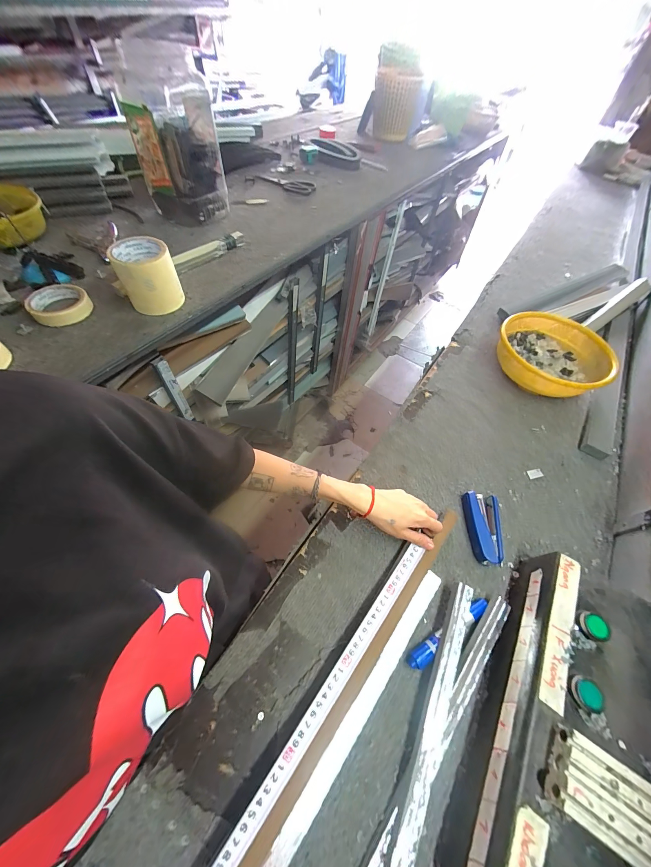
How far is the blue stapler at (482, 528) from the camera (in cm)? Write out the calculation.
Opposite edges: (478, 493), (487, 565)
Physical span ≈ 11.6 cm
Span in pixels = √((487 − 478)² + (565 − 493)²) = 73 px
Focal length ≈ 290 px
Distance from the camera = focal length × physical span / span in pixels = 290 × 11.6 / 73 = 46.1 cm
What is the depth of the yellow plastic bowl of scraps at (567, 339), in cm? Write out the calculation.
Opposite edges: (497, 343), (617, 372)
Physical span ≈ 28.0 cm
Span in pixels = √((617 − 497)² + (372 − 343)²) = 123 px
Distance from the camera = focal length × physical span / span in pixels = 290 × 28.0 / 123 = 66.0 cm
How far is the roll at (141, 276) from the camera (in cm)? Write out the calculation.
Opposite edges: (131, 236), (161, 316)
Physical span ≈ 15.3 cm
Span in pixels = √((161 − 131)² + (316 − 236)²) = 85 px
Distance from the camera = focal length × physical span / span in pixels = 290 × 15.3 / 85 = 52.2 cm
